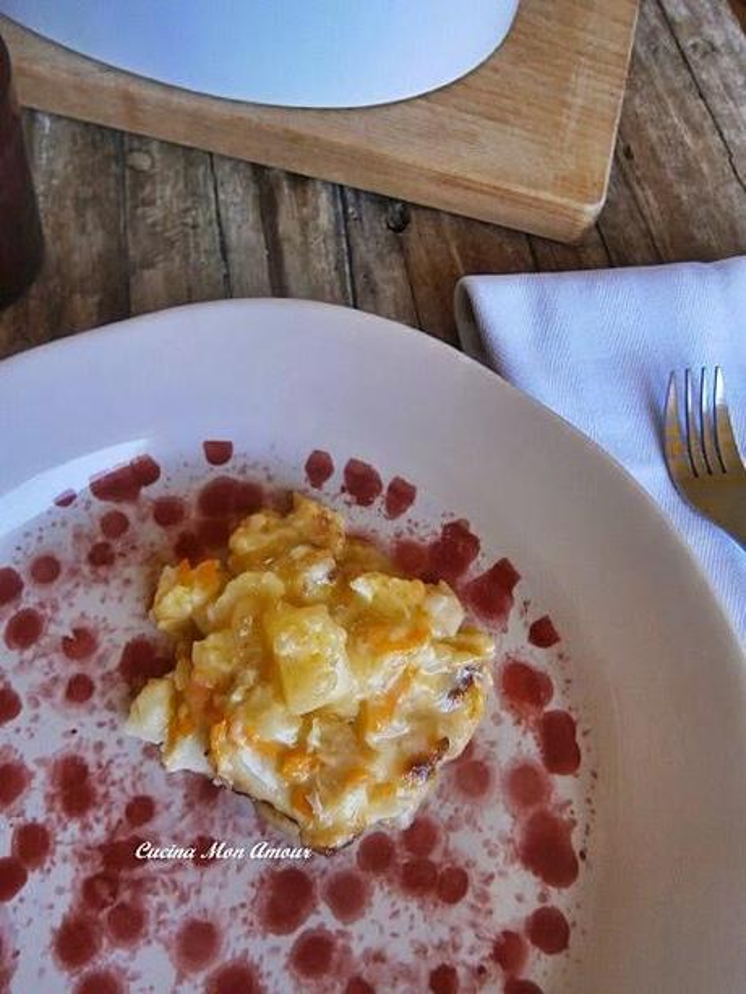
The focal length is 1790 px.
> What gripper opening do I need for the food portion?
It measures about 0.093 m.
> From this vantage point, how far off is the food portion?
Roughly 0.475 m.
